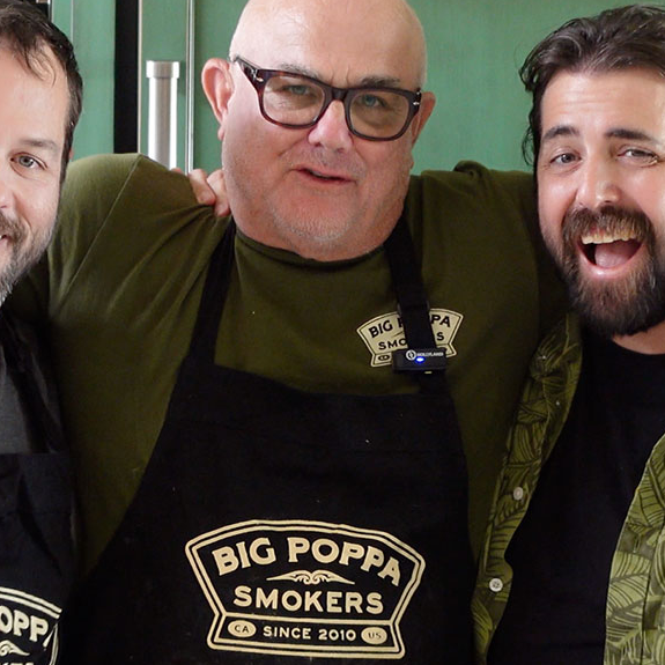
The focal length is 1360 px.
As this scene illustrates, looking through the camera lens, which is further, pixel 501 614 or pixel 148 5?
pixel 148 5

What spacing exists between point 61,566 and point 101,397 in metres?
0.19

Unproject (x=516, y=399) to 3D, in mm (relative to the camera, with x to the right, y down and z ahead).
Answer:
(184, 68, 1371)

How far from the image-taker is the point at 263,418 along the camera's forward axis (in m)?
1.28

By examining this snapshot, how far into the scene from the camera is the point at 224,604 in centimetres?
121

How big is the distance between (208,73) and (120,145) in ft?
1.83

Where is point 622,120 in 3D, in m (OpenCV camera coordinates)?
(0.27, -0.20, 1.30)

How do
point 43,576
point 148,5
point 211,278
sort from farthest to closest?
point 148,5
point 211,278
point 43,576

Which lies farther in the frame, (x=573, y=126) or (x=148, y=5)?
(x=148, y=5)

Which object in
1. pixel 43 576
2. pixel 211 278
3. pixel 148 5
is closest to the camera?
pixel 43 576

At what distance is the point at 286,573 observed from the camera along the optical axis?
1215mm

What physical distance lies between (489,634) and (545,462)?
0.17m

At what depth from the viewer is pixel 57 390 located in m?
1.30

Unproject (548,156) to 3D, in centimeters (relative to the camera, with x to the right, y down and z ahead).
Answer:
(21, -17, 135)

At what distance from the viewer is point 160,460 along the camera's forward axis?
1266 millimetres

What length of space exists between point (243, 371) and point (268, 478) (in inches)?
4.5

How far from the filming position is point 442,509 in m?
1.28

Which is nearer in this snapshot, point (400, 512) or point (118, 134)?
point (400, 512)

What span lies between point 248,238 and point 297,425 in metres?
0.23

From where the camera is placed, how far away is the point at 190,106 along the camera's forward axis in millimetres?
2023

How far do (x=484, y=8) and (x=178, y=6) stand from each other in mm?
455

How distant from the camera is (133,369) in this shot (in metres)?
1.31

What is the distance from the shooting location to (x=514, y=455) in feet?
4.34
